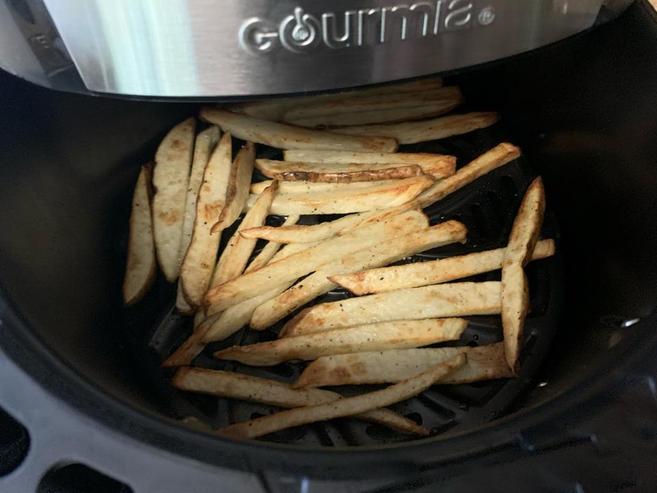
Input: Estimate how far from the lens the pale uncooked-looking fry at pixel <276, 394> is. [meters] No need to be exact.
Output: 0.33 meters
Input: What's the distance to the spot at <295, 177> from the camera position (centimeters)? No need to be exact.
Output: 40 centimeters
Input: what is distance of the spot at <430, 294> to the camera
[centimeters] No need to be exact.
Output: 35 centimeters
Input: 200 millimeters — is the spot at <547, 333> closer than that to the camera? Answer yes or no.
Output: no
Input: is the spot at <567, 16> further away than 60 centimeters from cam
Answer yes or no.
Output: no
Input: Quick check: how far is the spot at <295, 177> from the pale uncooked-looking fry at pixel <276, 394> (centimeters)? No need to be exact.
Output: 11 centimeters
